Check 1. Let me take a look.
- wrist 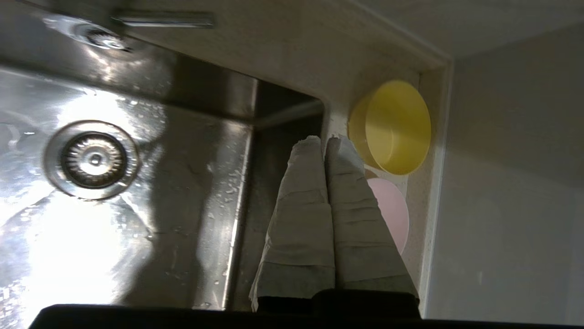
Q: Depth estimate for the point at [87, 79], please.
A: Around 407 mm
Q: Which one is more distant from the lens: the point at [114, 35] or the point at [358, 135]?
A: The point at [358, 135]
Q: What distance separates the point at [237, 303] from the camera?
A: Around 532 mm
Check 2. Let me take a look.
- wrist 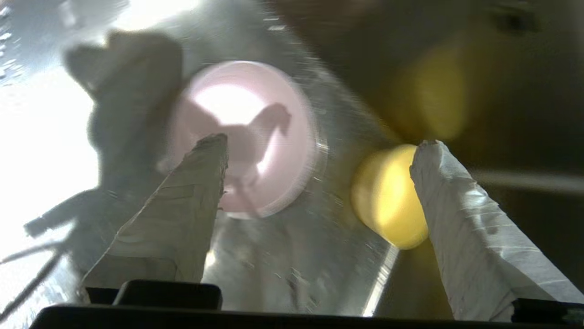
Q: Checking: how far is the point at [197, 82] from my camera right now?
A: Around 256 mm
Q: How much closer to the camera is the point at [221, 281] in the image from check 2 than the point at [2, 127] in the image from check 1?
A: 97 mm
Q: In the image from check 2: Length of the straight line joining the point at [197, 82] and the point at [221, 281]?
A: Around 186 mm
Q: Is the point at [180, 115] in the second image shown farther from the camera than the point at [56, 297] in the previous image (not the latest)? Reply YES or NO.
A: NO
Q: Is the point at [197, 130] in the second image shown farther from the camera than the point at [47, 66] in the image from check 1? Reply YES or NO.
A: NO
